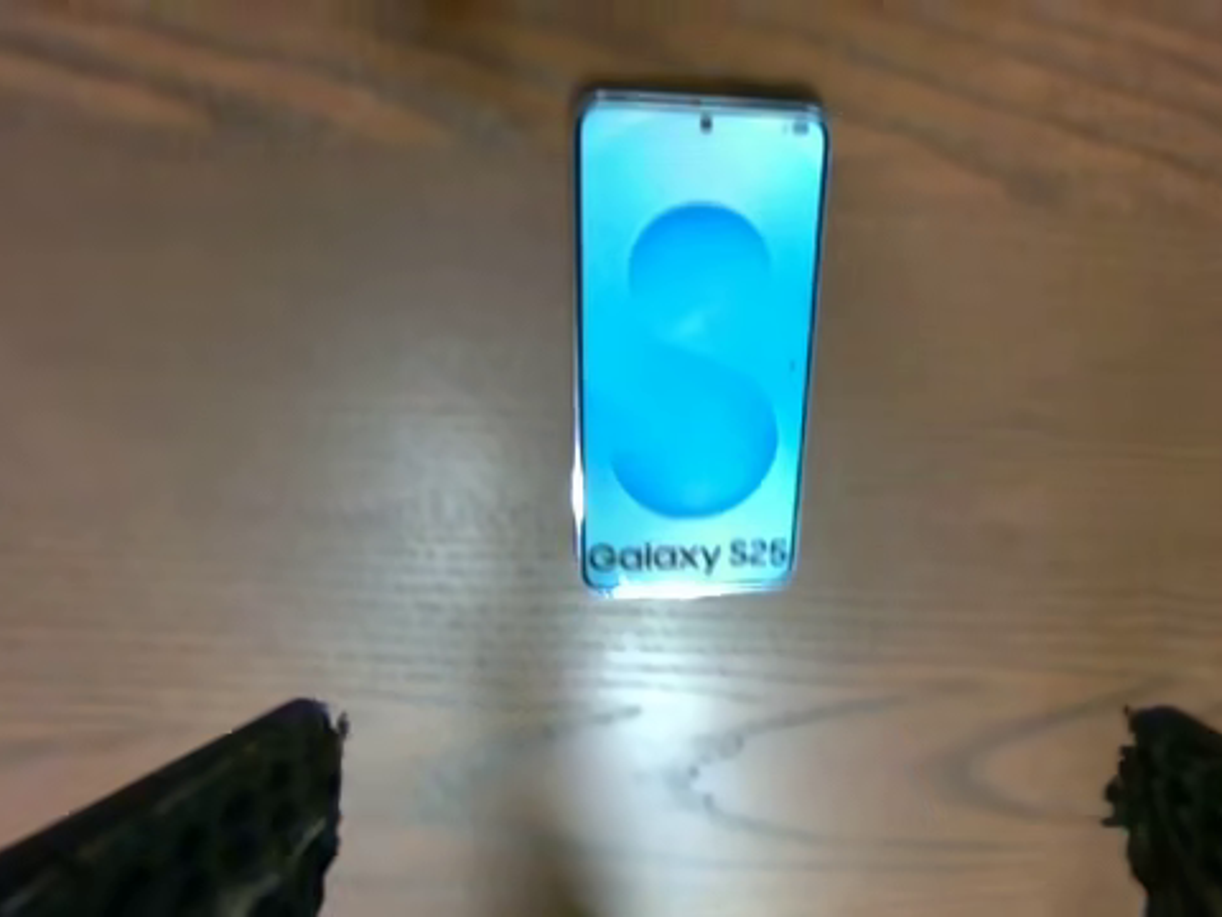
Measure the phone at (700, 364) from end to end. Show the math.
Actual size ≈ 14.9 cm
Endpoints: (699, 594), (702, 95)
Size in pixels = √((702 - 699)² + (594 - 95)²) = 499 px
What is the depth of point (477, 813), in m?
0.296
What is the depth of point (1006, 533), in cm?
29.6
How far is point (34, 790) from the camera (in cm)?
25.8
